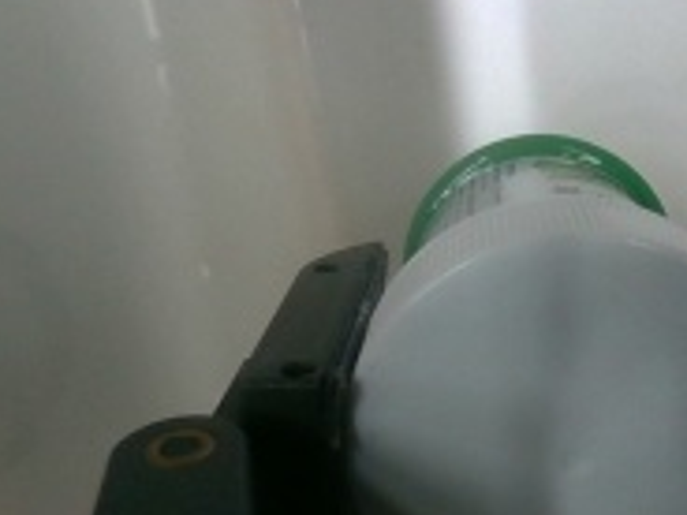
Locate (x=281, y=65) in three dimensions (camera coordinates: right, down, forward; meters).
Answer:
(-0.013, -0.042, 0.181)

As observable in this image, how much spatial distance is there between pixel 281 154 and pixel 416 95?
3.3 cm

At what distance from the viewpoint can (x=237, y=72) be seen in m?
0.18

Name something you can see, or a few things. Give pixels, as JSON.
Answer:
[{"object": "green band", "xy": [539, 151]}]

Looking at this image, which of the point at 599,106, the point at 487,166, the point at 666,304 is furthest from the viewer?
the point at 599,106

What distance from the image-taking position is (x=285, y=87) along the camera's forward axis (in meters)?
0.18

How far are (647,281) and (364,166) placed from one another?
4.70 inches

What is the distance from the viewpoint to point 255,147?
0.19 metres

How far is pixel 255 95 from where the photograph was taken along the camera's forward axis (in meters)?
0.18

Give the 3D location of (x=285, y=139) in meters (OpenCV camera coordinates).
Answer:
(-0.012, -0.026, 0.186)

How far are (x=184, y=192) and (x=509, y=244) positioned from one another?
0.13 meters

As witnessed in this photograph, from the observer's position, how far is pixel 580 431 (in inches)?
2.90

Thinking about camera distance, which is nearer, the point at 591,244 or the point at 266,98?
the point at 591,244

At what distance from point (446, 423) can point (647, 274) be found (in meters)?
0.02

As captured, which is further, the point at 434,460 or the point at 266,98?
the point at 266,98

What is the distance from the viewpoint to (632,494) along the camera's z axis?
7.4 centimetres

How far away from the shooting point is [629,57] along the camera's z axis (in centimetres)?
16.6

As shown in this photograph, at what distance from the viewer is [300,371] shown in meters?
0.08
